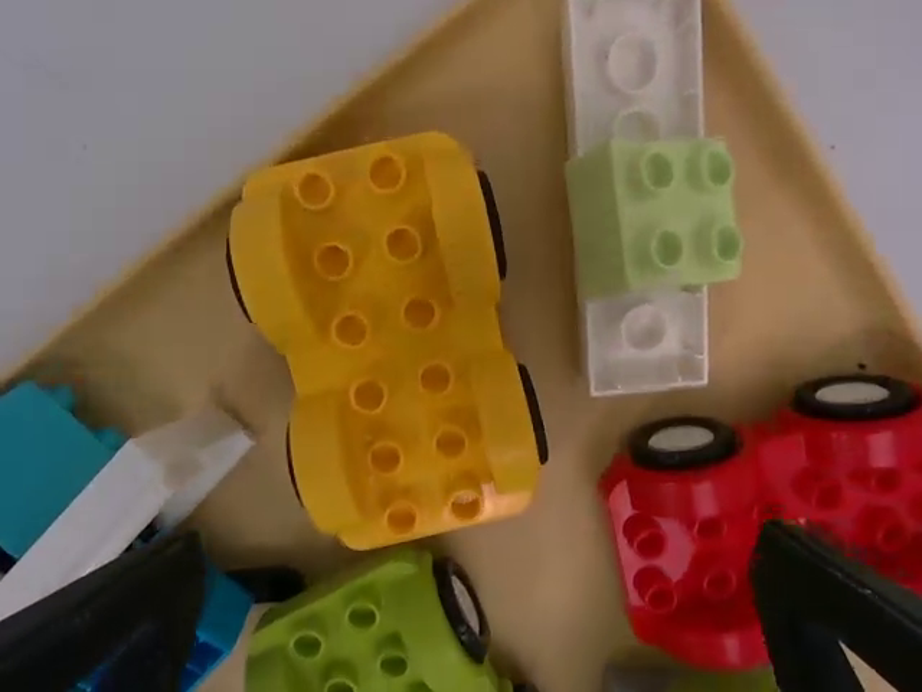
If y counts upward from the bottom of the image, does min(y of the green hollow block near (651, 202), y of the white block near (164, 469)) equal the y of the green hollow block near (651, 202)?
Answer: No
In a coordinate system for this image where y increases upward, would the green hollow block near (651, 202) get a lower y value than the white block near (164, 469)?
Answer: No
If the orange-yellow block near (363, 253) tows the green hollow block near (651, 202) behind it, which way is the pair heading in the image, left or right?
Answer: Left
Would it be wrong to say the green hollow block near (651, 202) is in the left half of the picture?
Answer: Yes
